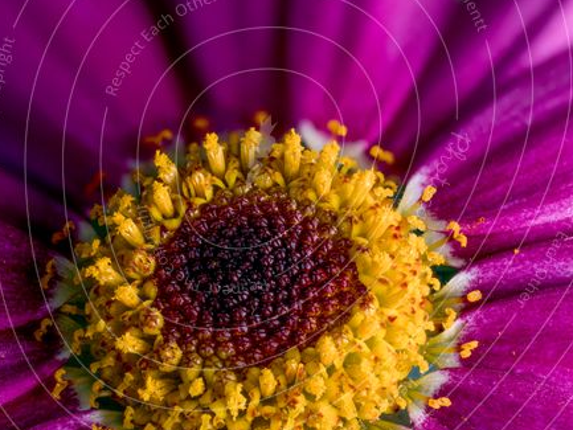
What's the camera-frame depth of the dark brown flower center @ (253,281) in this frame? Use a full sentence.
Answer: The camera is separated from the dark brown flower center @ (253,281) by 6.1 cm.
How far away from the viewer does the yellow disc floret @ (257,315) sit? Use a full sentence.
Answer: In camera coordinates, the yellow disc floret @ (257,315) has a depth of 6.1 cm.
